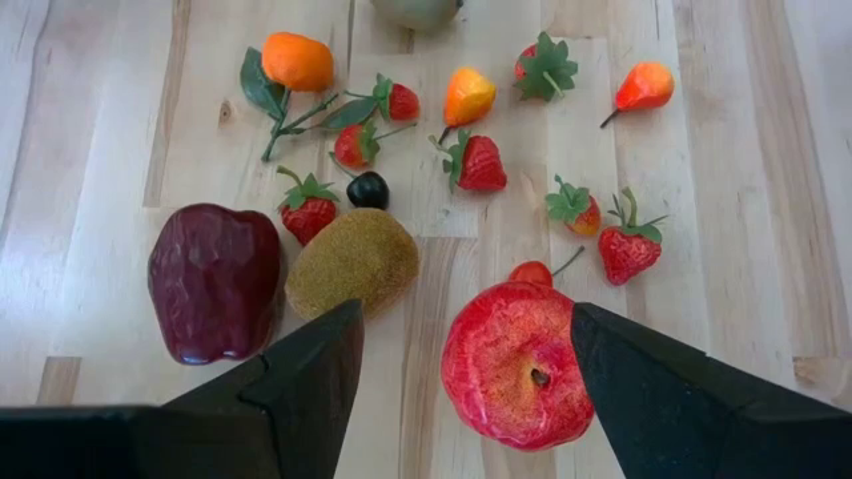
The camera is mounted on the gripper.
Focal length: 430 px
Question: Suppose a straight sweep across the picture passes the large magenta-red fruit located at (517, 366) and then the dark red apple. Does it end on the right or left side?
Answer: Left

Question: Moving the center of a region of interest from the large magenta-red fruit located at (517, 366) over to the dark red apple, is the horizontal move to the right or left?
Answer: Left

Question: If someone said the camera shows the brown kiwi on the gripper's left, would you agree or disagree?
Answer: Agree

